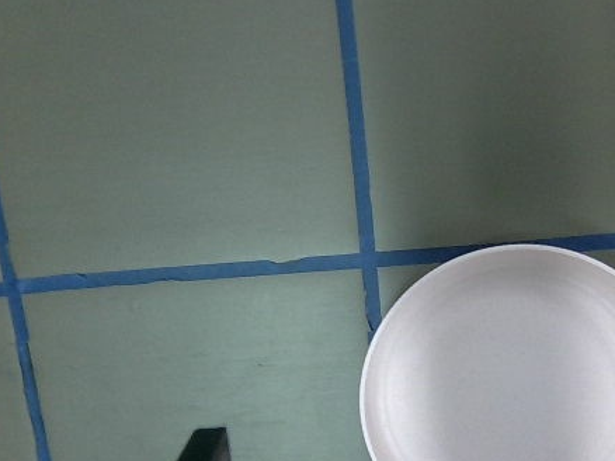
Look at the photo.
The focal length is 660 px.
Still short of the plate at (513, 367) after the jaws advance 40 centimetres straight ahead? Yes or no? no
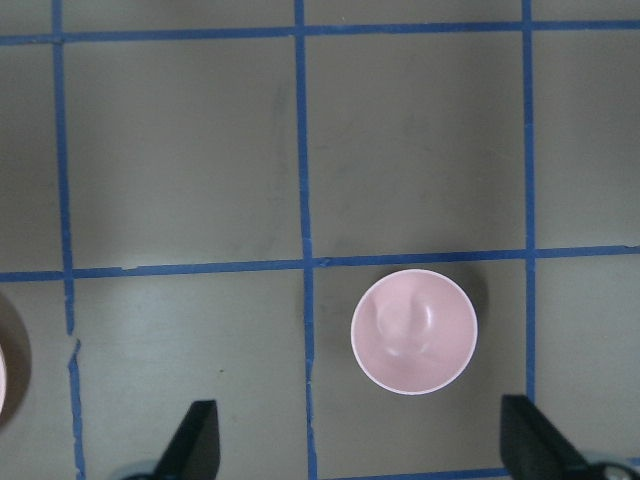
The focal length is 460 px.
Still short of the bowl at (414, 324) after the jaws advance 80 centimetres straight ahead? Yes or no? no
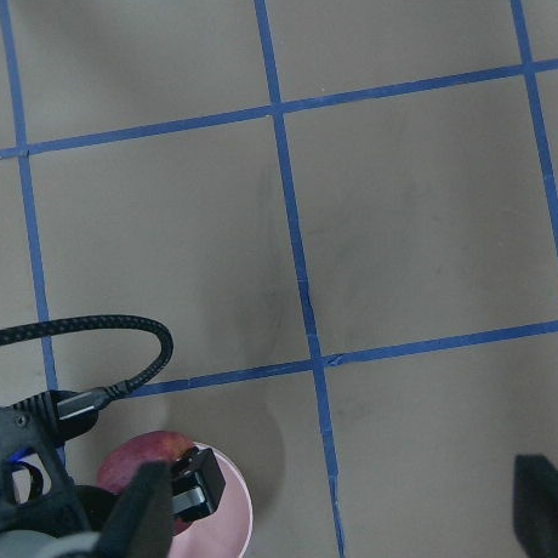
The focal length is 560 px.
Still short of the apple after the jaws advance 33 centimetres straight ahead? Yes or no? no
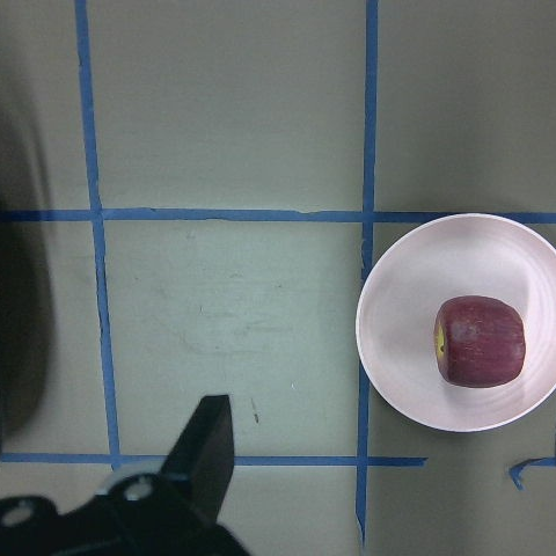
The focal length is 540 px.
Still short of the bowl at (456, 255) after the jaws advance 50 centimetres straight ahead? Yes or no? no
